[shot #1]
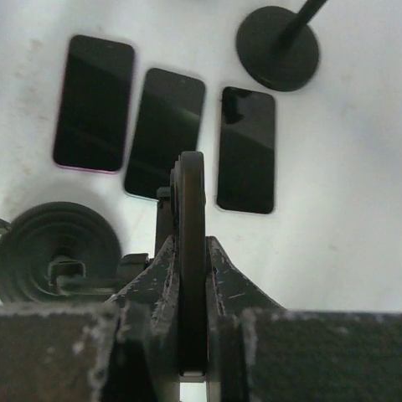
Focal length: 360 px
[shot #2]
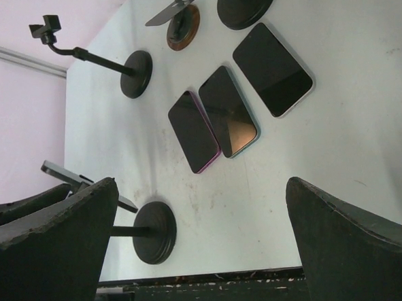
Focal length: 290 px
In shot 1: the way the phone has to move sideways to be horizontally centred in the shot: right.
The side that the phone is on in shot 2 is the right.
